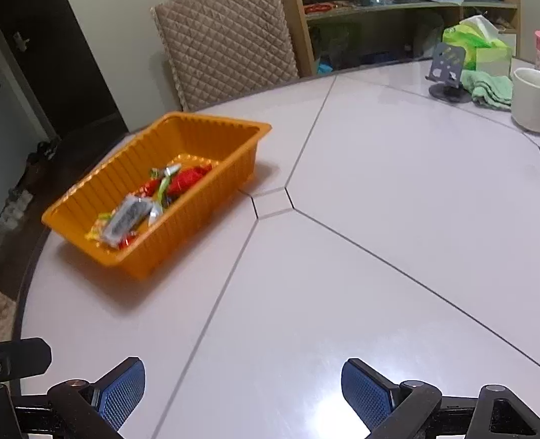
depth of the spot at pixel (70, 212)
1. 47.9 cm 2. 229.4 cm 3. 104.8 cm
1.
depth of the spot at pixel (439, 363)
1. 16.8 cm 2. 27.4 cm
2.
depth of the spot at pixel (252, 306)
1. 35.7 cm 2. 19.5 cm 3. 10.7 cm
1.
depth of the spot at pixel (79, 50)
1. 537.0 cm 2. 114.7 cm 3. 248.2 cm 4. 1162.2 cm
3.
